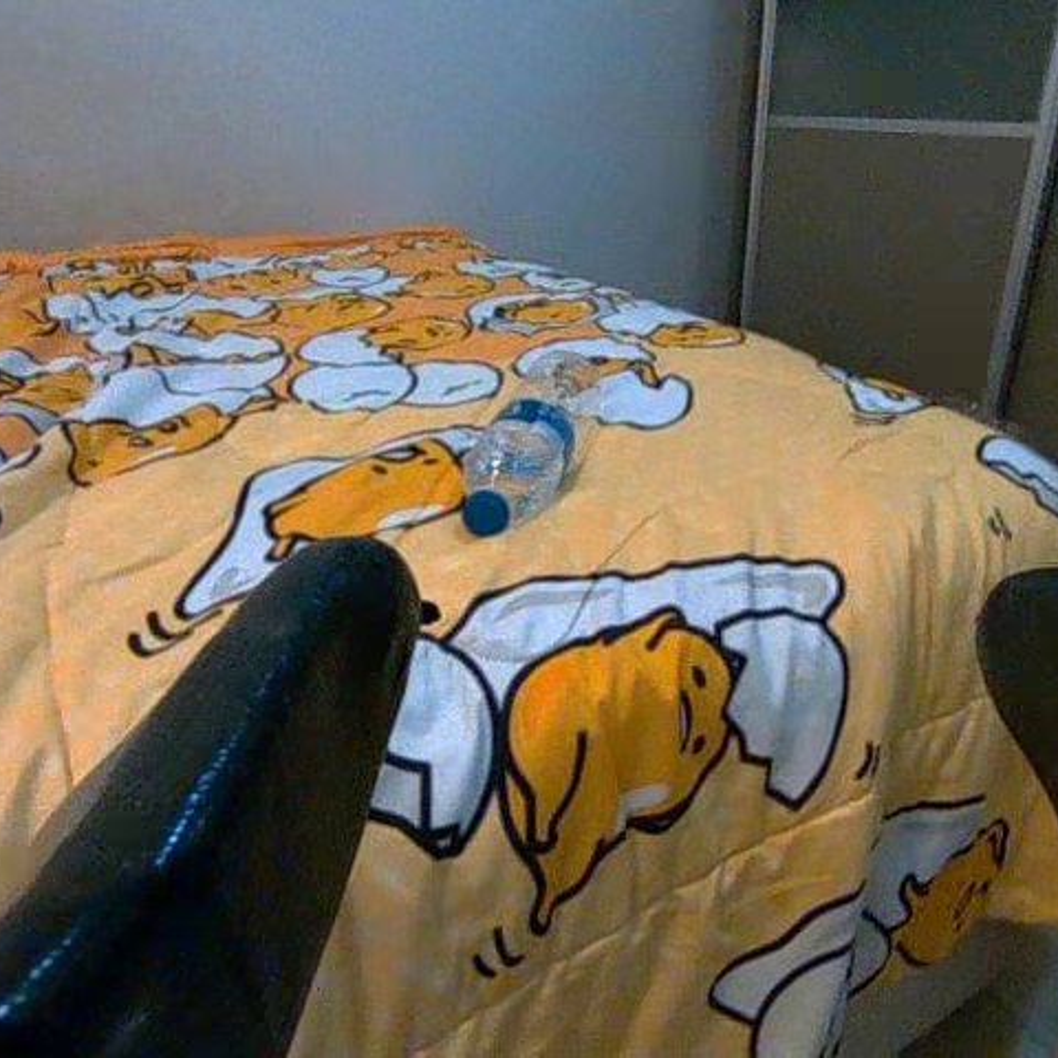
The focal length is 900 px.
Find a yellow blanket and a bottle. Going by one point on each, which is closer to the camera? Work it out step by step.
Yellow blanket: at (706, 783), depth ≈ 50.1 cm
Bottle: at (530, 450), depth ≈ 60.1 cm
Depths: 50.1 < 60.1
Closer: yellow blanket
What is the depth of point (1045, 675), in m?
0.092
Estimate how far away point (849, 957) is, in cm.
54.9
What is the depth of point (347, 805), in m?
0.085
